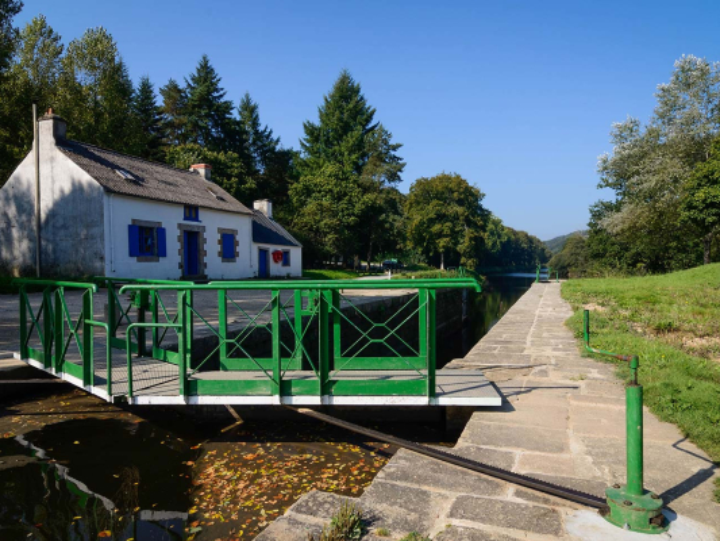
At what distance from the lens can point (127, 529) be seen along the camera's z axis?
3793 millimetres

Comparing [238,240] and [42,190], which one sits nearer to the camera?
[42,190]

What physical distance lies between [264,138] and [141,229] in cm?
3205

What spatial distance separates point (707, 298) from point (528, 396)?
13.4 meters

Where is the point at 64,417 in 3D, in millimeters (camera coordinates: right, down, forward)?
(-3630, 1802, 6123)

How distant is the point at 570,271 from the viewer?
2145 inches

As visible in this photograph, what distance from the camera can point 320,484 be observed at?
439cm

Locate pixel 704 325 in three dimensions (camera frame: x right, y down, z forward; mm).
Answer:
(7513, 1193, 10242)

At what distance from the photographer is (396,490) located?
3281 mm

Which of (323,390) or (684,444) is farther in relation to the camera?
(323,390)

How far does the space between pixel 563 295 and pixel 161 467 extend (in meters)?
17.5

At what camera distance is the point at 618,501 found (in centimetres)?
274

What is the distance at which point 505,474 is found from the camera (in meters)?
3.29

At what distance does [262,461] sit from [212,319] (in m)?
6.33

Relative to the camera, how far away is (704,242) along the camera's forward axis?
85.8 feet

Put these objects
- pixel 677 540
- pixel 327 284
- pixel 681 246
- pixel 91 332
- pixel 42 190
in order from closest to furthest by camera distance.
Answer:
pixel 677 540 < pixel 327 284 < pixel 91 332 < pixel 42 190 < pixel 681 246

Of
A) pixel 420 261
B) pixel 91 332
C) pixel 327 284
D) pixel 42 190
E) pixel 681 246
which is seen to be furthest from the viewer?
pixel 420 261

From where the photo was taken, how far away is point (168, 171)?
23.7 metres

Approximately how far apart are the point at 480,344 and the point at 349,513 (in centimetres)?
654

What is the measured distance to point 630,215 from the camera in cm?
2517

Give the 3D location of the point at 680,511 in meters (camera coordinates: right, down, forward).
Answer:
(1.92, 1.45, 2.83)

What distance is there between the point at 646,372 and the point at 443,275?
97.5ft

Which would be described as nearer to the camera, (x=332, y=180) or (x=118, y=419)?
(x=118, y=419)
